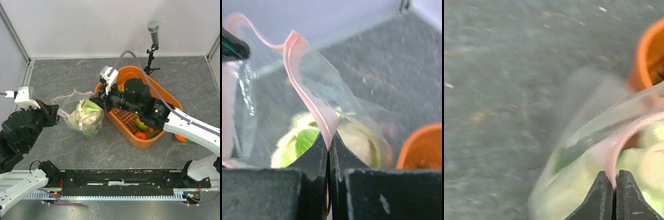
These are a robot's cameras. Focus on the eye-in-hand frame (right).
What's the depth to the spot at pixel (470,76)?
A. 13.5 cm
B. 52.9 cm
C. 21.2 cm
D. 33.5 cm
B
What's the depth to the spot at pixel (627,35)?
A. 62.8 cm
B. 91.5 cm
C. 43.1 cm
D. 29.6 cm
A
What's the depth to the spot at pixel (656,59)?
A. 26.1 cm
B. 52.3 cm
B
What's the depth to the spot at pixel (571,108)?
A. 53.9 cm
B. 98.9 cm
A
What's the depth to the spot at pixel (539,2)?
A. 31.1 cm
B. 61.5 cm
B
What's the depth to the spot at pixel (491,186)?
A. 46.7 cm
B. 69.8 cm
A
